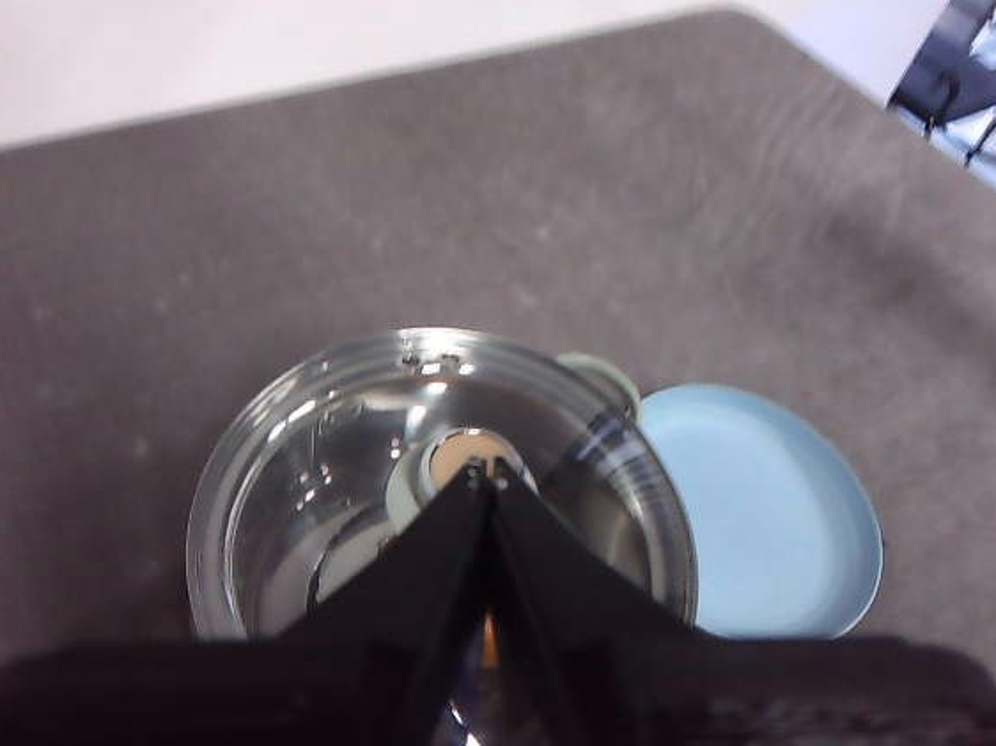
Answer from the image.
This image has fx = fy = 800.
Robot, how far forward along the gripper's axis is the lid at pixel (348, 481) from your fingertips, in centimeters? 28.4 centimeters
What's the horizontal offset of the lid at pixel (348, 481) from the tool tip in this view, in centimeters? Left: 7.9 centimeters
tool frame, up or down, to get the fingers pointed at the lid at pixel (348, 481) Down
